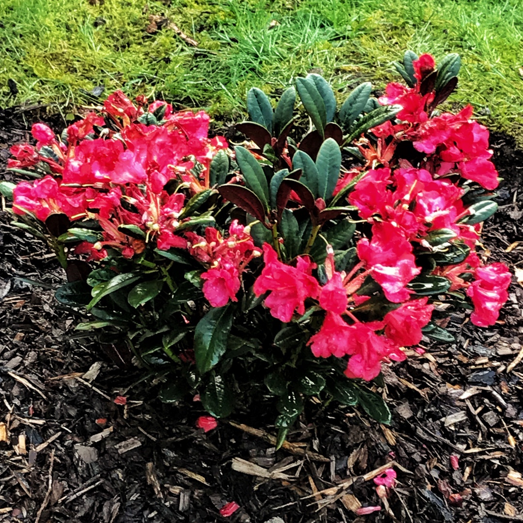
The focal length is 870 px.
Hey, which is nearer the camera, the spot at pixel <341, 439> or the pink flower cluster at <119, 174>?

The pink flower cluster at <119, 174>.

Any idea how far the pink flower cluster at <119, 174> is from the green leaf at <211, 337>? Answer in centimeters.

15.1cm.

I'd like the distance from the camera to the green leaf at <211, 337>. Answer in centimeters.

70.9cm.

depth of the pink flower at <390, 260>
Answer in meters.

0.651m.

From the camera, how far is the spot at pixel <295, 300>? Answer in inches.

25.4in.

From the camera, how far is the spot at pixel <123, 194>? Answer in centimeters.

69.1cm.

